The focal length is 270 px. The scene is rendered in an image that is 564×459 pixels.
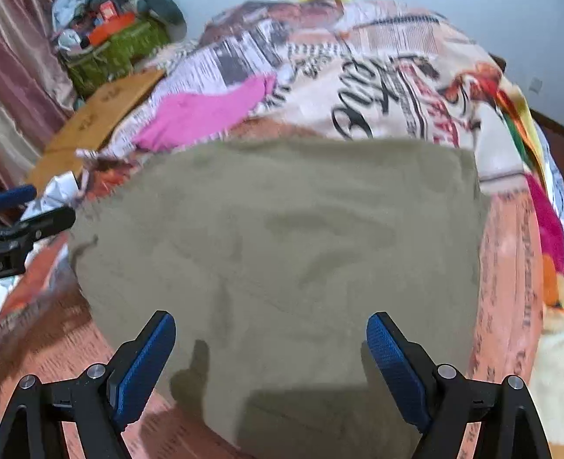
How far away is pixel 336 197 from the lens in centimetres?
22.5

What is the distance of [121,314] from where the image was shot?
0.147 m

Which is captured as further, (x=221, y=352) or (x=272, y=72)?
(x=272, y=72)

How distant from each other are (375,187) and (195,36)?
1721mm

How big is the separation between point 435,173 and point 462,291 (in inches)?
4.86

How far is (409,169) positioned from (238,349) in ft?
0.747

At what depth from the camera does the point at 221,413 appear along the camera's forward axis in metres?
0.114

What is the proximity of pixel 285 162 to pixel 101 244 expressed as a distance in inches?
7.17

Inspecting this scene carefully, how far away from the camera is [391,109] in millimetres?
293

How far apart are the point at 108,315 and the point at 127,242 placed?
6.1cm

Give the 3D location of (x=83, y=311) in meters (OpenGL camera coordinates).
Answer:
(-0.149, -0.059, -0.157)

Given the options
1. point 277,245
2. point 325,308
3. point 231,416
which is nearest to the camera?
point 231,416

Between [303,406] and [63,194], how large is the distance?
610 millimetres

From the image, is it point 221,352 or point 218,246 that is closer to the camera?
point 221,352

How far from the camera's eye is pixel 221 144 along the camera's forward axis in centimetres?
27.9

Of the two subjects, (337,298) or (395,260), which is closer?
(337,298)

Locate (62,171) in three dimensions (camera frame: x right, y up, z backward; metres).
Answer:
(-0.535, 0.154, -0.493)

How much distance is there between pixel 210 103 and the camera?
459 millimetres

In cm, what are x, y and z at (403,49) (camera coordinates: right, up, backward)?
(24.5, 36.0, -41.2)

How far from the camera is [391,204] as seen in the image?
22.7 cm

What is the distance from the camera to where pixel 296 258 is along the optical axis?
0.567ft

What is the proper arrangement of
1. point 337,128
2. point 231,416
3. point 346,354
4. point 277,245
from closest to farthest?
1. point 231,416
2. point 346,354
3. point 277,245
4. point 337,128

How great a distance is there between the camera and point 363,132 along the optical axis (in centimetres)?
29.0
